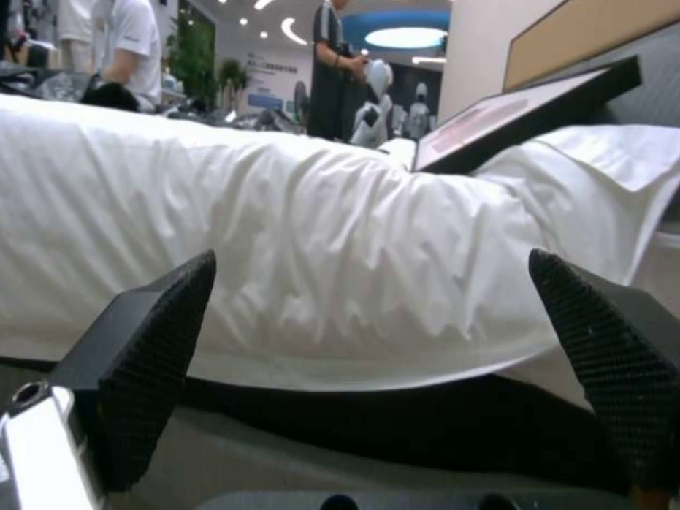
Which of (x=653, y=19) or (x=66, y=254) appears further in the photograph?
(x=653, y=19)

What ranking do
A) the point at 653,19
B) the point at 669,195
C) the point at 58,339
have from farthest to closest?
the point at 653,19 → the point at 58,339 → the point at 669,195

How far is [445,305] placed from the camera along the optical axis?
45.2 centimetres

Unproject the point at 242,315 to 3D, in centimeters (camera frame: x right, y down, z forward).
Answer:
(-13.6, 6.3, 49.7)

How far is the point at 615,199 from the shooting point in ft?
1.393

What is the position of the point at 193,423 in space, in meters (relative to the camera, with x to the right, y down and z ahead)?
(-0.240, 0.208, 0.585)

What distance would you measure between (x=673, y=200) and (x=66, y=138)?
0.806 metres

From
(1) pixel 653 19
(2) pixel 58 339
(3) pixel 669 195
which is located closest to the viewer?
(3) pixel 669 195

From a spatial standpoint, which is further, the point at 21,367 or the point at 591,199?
the point at 21,367

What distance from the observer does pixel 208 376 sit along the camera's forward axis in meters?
0.532

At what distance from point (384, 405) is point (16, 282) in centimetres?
54.3

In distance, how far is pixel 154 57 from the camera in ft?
5.466

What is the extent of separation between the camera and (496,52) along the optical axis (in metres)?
2.561

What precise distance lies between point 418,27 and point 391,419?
4.698m

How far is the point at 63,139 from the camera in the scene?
505mm

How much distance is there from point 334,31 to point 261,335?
2.108m

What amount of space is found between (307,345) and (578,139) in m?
0.416

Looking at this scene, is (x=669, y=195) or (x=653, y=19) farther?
(x=653, y=19)

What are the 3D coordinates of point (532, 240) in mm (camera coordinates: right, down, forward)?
(246, -14, 452)

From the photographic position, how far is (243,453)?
0.555 meters

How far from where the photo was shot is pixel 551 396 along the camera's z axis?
0.491 meters

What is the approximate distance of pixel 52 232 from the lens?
503 mm

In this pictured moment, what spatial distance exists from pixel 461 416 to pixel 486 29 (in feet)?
9.366
